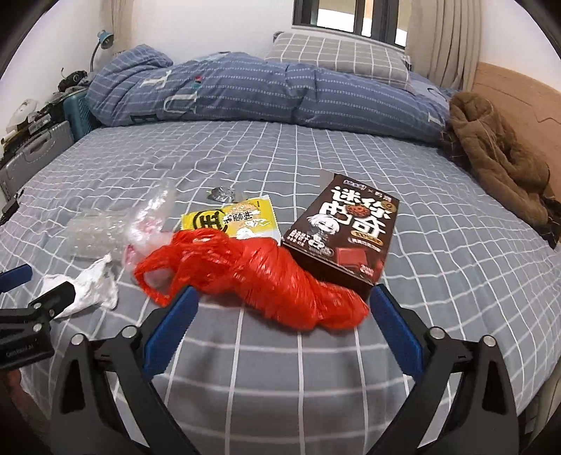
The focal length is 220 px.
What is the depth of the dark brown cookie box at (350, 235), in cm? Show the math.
Actual size: about 8.9 cm
Edges: (303, 212), (387, 253)
Apparent size = sqrt((387 - 303)^2 + (253 - 212)^2) = 93 px
Depth = focal length * actual size / apparent size = 220 * 8.9 / 93 = 21.1 cm
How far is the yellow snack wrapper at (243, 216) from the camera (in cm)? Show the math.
Actual size: about 10.1 cm
Edges: (190, 213), (276, 218)
Apparent size = sqrt((276 - 190)^2 + (218 - 213)^2) = 86 px
Depth = focal length * actual size / apparent size = 220 * 10.1 / 86 = 25.8 cm
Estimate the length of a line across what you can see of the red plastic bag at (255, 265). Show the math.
Actual size: about 5.5 cm
Edges: (248, 306), (261, 237)
Apparent size = sqrt((261 - 248)^2 + (306 - 237)^2) = 70 px
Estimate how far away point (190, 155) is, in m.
0.427
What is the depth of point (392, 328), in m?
0.082
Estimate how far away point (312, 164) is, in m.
0.425
